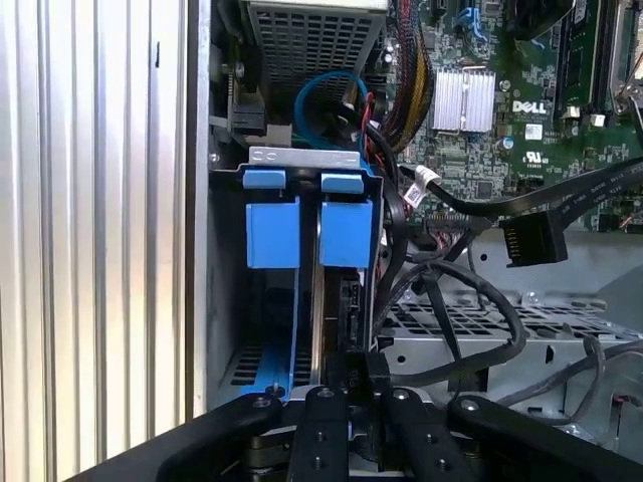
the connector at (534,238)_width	0.014 m
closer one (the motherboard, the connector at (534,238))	the connector
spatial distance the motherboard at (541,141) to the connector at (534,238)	0.236 m
